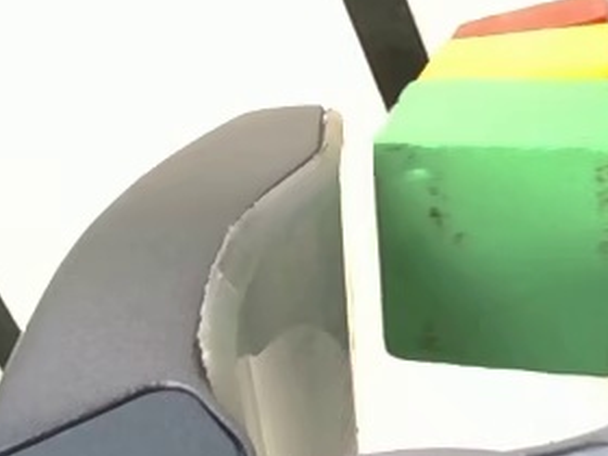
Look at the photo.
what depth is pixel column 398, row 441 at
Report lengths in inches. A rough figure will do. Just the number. 12
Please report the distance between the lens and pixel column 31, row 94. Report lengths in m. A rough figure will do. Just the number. 0.29
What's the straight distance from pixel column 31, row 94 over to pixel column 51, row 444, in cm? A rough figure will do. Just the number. 24
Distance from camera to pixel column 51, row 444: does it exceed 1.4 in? Yep
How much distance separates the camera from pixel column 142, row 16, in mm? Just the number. 265
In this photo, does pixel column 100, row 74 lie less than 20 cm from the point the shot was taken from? Nope
